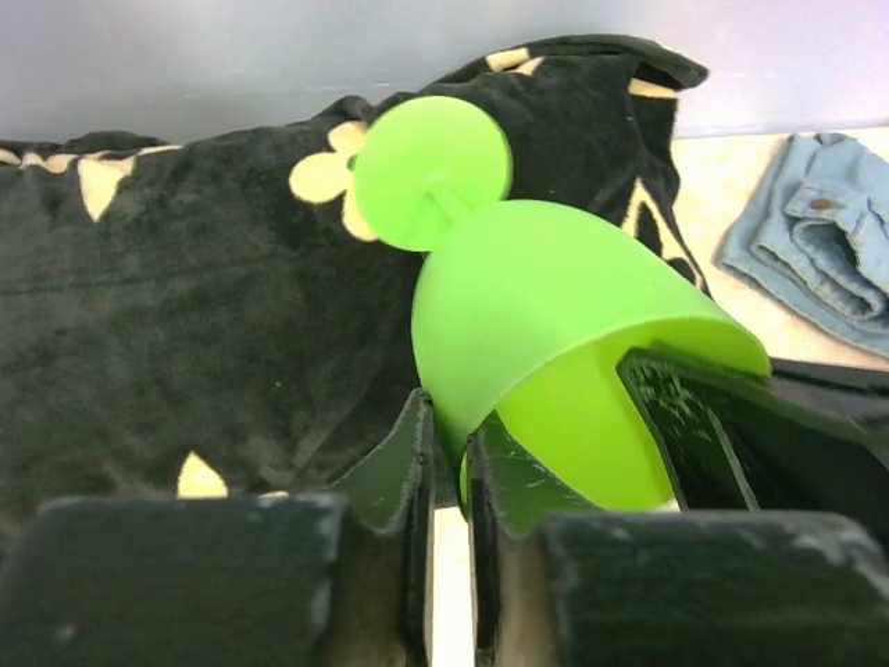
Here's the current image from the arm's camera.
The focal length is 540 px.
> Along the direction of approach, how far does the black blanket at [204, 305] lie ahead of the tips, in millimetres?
144 millimetres
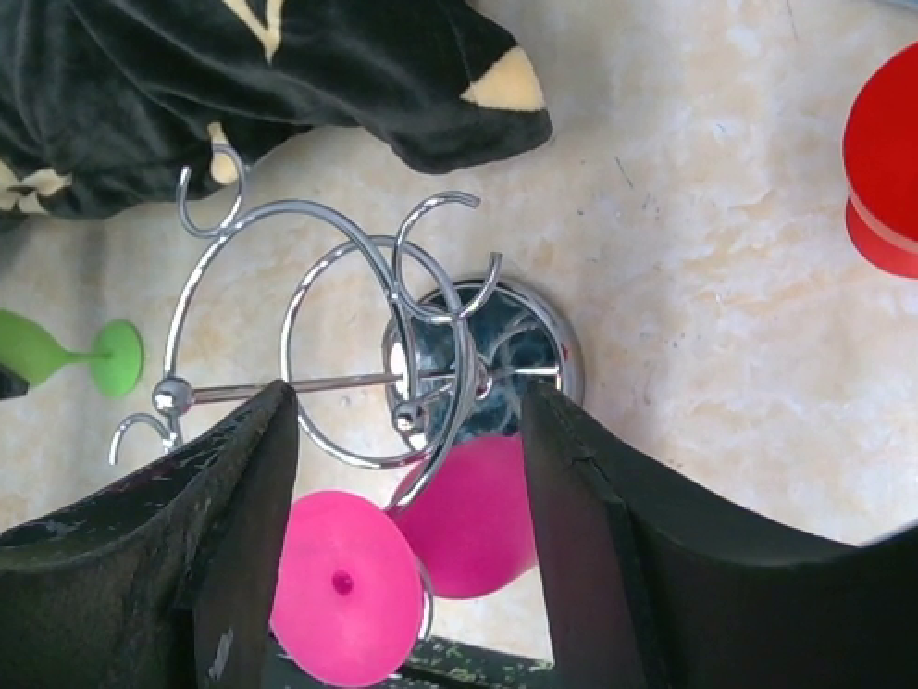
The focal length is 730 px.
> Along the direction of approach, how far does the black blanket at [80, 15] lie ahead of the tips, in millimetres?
353 millimetres
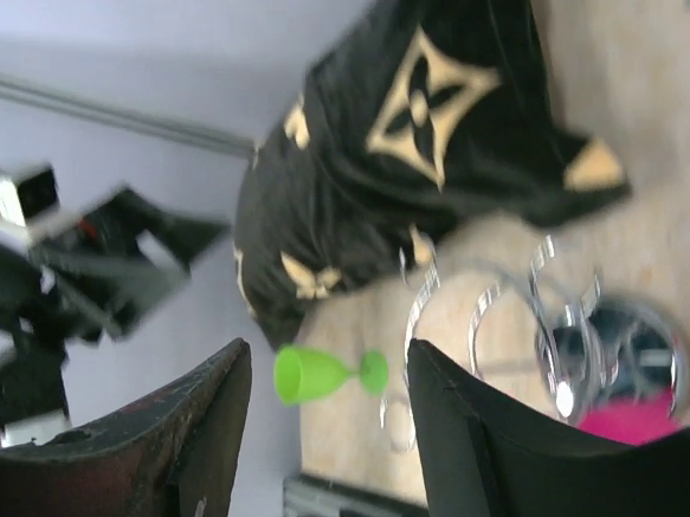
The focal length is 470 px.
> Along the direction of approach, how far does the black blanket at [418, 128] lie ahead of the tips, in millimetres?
341 millimetres
